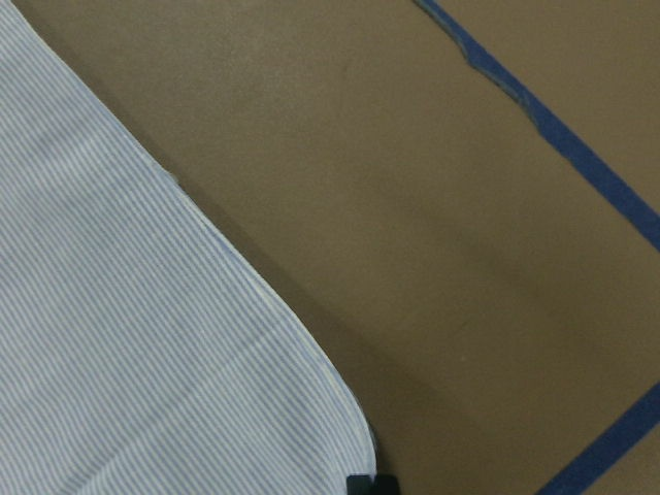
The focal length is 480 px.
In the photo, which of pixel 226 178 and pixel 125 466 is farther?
pixel 226 178

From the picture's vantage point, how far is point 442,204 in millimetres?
189

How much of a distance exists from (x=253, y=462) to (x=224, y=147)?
12.3cm

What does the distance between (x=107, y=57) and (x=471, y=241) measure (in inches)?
7.05

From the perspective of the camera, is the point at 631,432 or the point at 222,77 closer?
the point at 631,432

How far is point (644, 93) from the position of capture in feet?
0.622

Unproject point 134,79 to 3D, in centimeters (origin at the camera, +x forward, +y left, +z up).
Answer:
(21.2, 8.7, 7.4)

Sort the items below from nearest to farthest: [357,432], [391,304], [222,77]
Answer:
[357,432] → [391,304] → [222,77]

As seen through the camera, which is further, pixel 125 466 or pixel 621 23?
pixel 621 23

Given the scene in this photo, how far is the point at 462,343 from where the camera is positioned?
7.08 inches

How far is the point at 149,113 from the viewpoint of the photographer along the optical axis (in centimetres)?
20.8

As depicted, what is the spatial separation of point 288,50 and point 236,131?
0.139 feet

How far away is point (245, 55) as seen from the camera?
0.208 meters

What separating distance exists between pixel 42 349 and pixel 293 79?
0.147 m

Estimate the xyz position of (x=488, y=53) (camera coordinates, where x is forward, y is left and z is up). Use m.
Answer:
(0.198, -0.065, 0.080)

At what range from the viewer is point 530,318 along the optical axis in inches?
7.04

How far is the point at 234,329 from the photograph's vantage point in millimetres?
176

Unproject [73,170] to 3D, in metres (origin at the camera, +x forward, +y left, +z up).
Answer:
(0.198, 0.107, 0.031)

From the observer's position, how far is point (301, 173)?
0.197 meters

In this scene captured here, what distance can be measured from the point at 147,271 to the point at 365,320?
0.086 meters

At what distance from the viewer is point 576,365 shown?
174 millimetres

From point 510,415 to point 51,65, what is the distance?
243 millimetres

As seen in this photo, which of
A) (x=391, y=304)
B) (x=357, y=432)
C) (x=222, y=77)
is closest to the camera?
(x=357, y=432)
